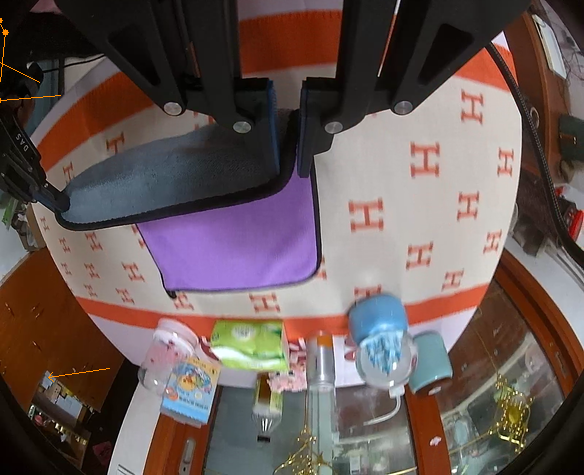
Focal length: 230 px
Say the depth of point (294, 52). Its depth is about 7.8 inches.
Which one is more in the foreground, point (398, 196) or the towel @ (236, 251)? Pretty sure it's point (398, 196).
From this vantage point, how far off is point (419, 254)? Roughly 12.4 inches.
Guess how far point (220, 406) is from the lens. 21.8 inches, roughly.
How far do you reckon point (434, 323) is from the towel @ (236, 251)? Roughly 17.5 inches.
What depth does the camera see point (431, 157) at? Close to 9.6 inches.
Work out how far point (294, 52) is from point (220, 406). Roughly 36.1 inches in a straight line.
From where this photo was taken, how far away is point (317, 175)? I'd say 10.6 inches.
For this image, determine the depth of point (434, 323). The camera is 15.7 inches from point (434, 323).
